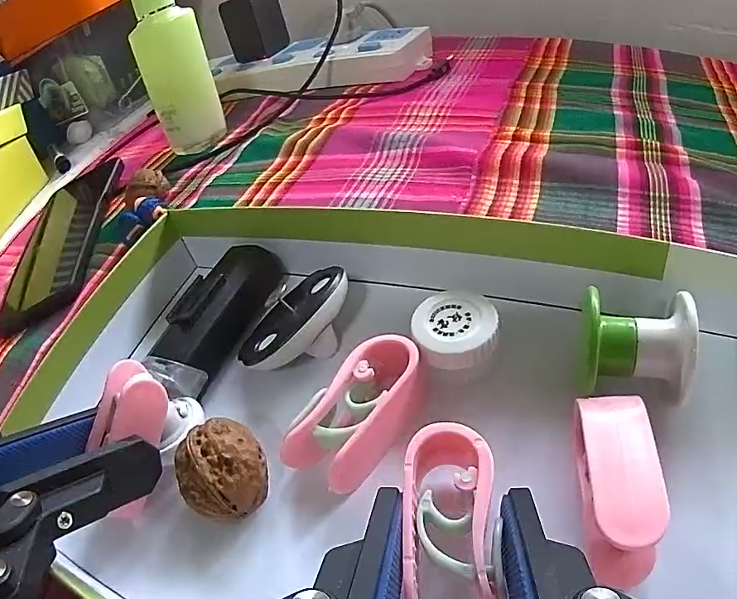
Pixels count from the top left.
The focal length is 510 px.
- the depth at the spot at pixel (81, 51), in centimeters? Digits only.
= 46
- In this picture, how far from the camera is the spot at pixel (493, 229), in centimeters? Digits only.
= 16
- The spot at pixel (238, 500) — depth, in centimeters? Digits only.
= 13
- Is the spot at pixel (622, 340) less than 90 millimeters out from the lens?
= No.
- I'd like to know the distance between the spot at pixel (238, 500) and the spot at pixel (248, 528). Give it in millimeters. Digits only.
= 16
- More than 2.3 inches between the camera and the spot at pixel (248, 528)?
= Yes.
